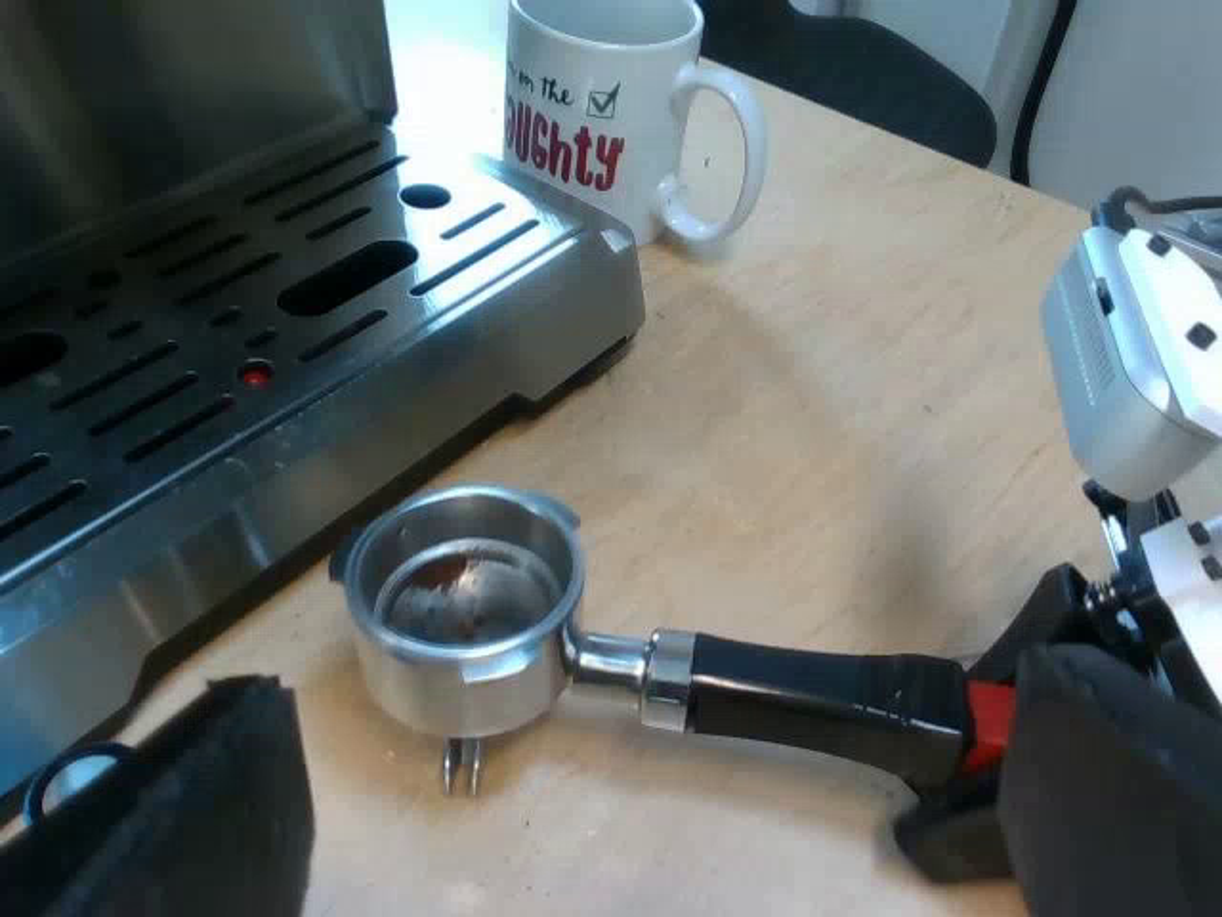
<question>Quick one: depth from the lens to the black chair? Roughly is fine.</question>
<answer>about 1.12 m</answer>
